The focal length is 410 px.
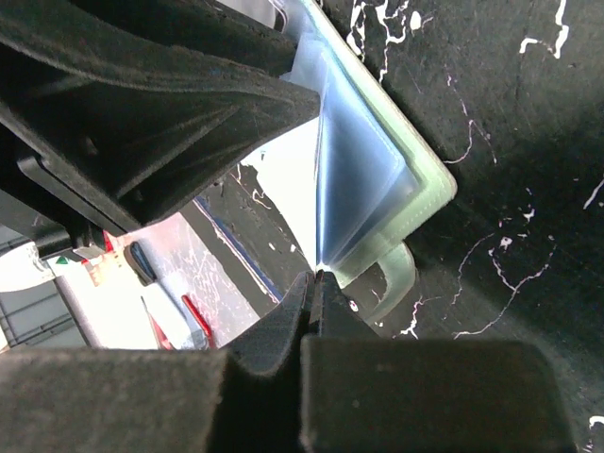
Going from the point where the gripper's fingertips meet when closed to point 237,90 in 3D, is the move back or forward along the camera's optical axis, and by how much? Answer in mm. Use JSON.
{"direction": "back", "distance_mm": 23}

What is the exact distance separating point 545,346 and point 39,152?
0.157 m

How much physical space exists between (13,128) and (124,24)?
52 mm

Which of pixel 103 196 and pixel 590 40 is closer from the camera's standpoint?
pixel 590 40

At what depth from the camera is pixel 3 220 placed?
0.387 ft

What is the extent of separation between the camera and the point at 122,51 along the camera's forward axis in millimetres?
99

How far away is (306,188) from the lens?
0.197 meters

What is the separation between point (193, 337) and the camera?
2.155ft

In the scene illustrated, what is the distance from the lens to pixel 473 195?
128 mm

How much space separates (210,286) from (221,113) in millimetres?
332

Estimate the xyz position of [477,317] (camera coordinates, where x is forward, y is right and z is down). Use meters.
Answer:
(0.148, 0.066, 0.034)

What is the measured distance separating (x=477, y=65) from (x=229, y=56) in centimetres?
8.7

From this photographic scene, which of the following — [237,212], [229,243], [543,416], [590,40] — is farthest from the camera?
[229,243]

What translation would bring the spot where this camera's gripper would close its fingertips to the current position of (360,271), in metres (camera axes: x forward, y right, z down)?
(0.043, 0.023, 0.002)

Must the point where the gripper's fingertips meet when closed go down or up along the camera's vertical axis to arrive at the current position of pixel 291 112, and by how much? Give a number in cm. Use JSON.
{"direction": "up", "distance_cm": 6.0}

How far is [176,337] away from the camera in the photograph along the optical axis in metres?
0.672

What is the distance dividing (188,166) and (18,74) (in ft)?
0.200

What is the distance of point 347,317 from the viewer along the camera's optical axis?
0.314 ft

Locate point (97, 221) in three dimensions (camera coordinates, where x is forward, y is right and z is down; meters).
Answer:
(0.134, -0.064, -0.002)

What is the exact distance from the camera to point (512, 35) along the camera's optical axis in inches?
3.89

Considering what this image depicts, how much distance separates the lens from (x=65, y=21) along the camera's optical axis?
88 mm

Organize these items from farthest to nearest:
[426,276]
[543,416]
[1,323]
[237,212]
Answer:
[1,323], [237,212], [426,276], [543,416]

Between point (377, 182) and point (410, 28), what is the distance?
0.178ft

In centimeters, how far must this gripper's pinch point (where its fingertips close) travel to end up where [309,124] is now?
6.7

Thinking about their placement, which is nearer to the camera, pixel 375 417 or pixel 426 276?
pixel 375 417

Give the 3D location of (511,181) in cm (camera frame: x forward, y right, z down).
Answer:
(11.5, 6.1, -1.3)
